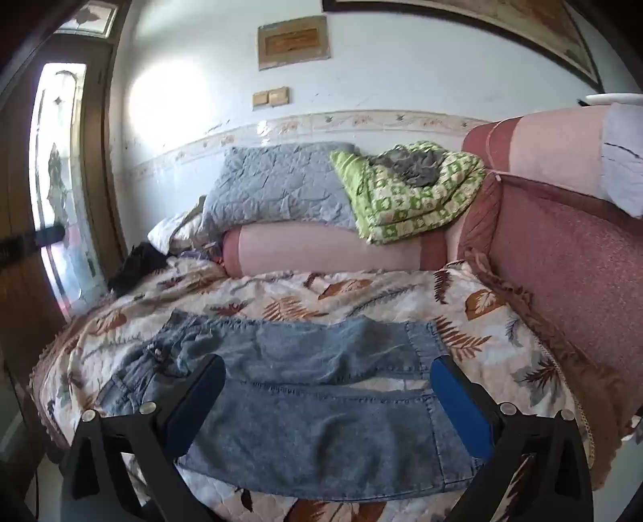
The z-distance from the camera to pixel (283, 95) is 831 mm.
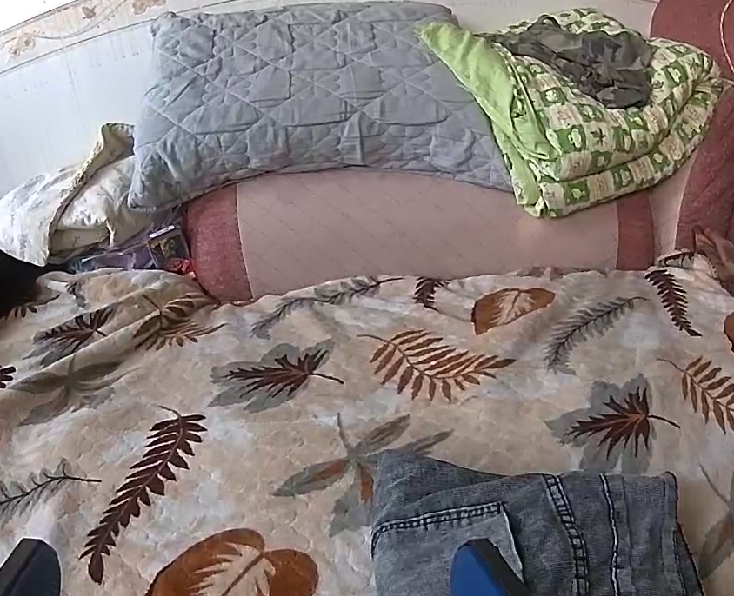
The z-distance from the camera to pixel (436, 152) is 779 mm.
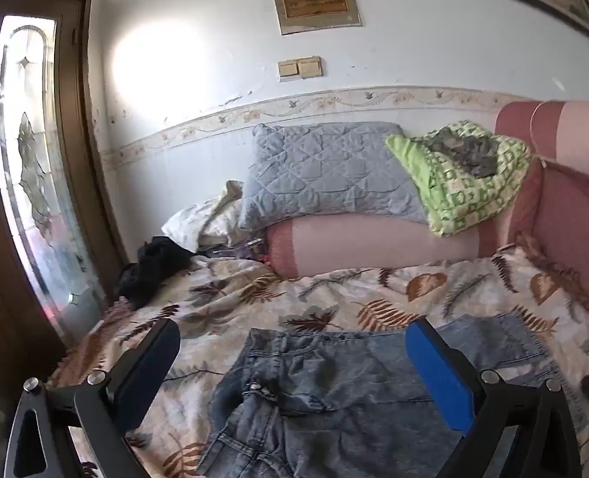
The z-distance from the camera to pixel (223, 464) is 257 mm.
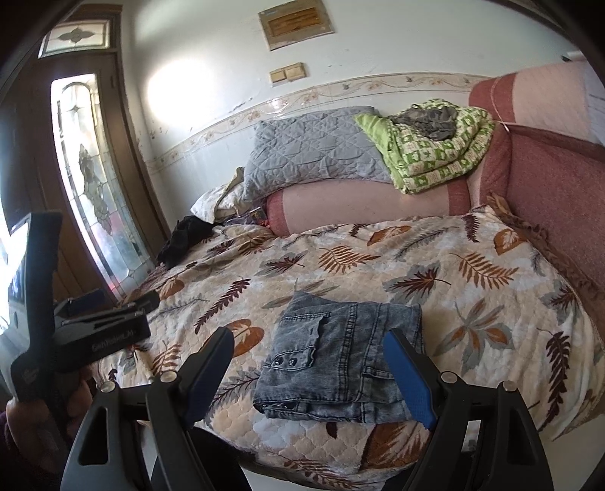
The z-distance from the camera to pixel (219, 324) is 495 mm.
